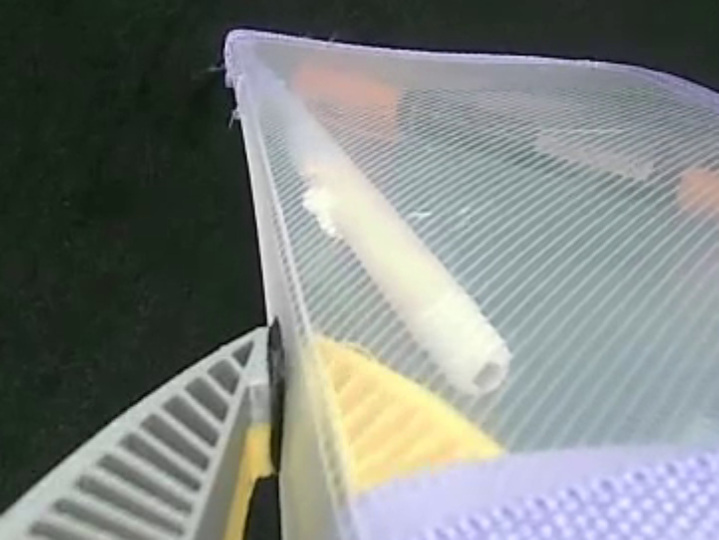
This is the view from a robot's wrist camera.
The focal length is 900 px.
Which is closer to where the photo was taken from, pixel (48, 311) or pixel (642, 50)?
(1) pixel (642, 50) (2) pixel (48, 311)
(2) pixel (48, 311)

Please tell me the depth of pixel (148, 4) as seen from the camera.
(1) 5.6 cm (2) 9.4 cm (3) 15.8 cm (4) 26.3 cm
(4) 26.3 cm

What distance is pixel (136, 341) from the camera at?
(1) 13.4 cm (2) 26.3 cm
(2) 26.3 cm

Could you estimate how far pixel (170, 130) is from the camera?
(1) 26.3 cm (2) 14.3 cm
(1) 26.3 cm

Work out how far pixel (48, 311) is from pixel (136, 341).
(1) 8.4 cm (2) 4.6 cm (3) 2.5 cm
(3) 2.5 cm

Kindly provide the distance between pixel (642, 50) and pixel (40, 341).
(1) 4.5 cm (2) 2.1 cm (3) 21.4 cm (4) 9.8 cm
(3) 21.4 cm

